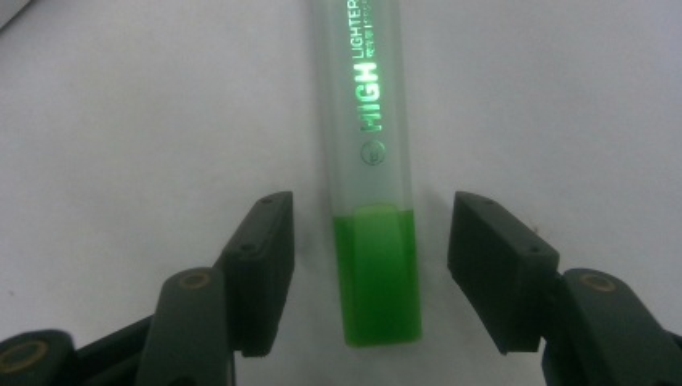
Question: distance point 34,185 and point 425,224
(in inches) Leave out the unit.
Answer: 5

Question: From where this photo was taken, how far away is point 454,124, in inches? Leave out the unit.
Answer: 4

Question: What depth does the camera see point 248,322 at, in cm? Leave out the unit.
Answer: 7

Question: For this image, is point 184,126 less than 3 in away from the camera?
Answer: no

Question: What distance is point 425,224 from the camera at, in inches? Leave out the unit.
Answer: 4

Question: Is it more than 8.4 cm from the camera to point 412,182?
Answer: yes

